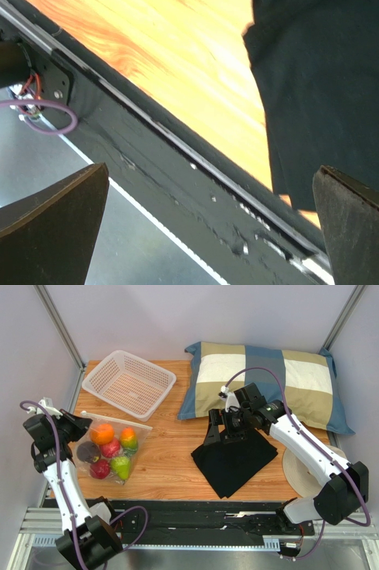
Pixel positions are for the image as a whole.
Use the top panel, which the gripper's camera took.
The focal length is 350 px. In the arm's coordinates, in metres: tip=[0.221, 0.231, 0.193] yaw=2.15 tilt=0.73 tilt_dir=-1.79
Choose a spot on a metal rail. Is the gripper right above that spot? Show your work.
Metal rail: pixel (159, 129)
Where the gripper would land: (321, 82)
Offset right in the picture ≈ -0.192 m
Offset up in the picture ≈ -0.089 m
Picture right, in the arm's axes = (cos(yaw), sin(yaw)) = (cos(2.15), sin(2.15)) = (-0.547, 0.837)
Picture up, in the arm's axes = (-sin(yaw), cos(yaw)) = (-0.837, -0.547)
Move = offset right · picture right + offset up · picture up = -0.192 · (-0.547, 0.837) + (-0.089) · (-0.837, -0.547) = (0.180, -0.112) m
Target = tip + move = (0.221, 0.231) + (0.180, -0.112) = (0.401, 0.119) m
Length of the move = √(0.180² + (-0.112)²) = 0.212 m
Lined up (within 0.02 m)? 0.212 ≥ 0.02, so no
